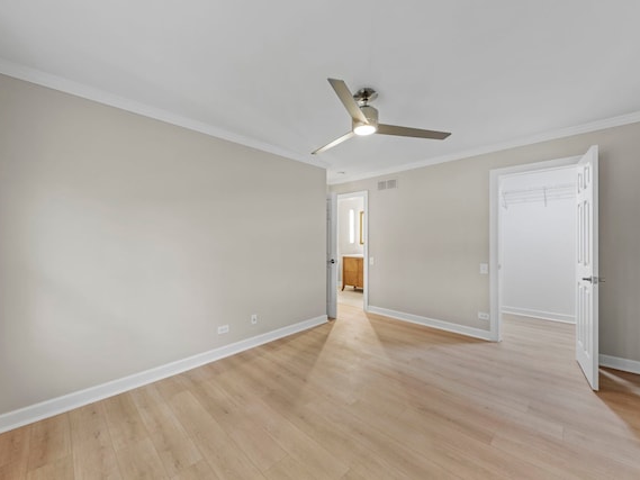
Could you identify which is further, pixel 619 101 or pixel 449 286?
pixel 449 286

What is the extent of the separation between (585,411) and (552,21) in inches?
108

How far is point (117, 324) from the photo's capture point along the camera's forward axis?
7.90 ft

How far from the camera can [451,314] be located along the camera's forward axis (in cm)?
408

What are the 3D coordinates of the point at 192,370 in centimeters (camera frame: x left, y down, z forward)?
(131, 134, 284)

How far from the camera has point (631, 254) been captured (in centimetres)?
285

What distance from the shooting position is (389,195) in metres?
4.78

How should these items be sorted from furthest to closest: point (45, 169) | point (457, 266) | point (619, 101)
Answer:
point (457, 266) → point (619, 101) → point (45, 169)

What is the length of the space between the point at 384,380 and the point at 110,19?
3.35 metres

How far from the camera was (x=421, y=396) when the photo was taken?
239cm

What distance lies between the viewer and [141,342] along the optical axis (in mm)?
2546

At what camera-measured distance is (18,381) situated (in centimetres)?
199

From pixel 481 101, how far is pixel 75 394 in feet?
13.9

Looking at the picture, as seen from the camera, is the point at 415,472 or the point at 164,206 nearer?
the point at 415,472

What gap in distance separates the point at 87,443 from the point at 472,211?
4.58 metres

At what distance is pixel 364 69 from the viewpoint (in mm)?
2025

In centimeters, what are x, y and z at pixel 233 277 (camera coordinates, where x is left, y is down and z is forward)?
(102, 44, 325)

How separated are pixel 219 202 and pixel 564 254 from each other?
5.37 metres

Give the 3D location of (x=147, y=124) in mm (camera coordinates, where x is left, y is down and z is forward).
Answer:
(1629, -1095, 2603)

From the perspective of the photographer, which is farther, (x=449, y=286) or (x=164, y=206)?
(x=449, y=286)

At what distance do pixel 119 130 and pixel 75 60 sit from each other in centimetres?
59

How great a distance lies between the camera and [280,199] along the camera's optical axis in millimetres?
3787

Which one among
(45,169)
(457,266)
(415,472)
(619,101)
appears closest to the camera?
(415,472)
